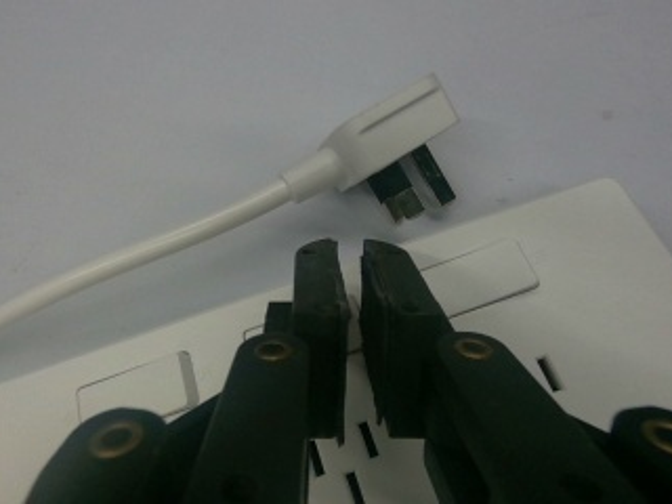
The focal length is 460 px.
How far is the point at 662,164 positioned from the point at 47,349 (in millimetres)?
207

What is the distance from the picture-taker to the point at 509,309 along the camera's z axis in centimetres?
11.2

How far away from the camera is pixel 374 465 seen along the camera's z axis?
10.1 centimetres

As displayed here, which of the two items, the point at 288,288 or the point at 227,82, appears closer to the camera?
the point at 288,288

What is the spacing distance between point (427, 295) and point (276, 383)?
0.100 feet

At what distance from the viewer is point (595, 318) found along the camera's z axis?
4.36 inches

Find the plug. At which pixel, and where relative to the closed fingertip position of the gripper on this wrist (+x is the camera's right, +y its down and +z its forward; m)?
(389, 131), offset (0.013, -0.039, 0.012)

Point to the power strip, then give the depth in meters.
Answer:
[599, 274], 0.115 meters

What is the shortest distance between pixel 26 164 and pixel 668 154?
0.752 feet

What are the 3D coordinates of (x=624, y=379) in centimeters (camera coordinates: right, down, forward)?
(6.4, 2.8, 10.5)

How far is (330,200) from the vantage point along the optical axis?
0.155 m

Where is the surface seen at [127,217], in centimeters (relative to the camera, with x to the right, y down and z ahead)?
(-7.4, -1.2, 15.8)

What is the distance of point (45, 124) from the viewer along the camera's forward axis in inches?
6.98

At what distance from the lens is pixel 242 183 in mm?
160

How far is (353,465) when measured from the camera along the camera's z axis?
0.331 ft

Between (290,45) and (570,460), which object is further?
(290,45)

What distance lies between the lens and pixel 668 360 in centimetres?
10.6

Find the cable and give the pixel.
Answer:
(124, 257)

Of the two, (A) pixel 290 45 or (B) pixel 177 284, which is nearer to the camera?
(B) pixel 177 284

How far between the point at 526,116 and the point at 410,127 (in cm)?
6.1
